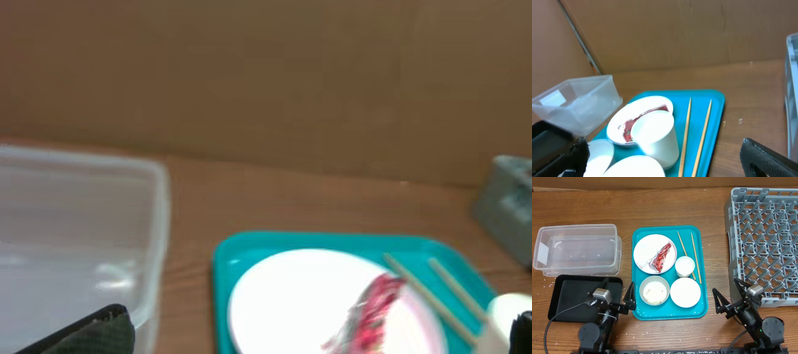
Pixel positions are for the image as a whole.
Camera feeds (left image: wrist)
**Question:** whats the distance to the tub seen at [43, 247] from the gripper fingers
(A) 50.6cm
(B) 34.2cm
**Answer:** B

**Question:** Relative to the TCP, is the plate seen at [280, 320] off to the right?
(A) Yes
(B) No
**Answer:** B

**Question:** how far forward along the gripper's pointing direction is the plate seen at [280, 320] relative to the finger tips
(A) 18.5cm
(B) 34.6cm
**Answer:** A

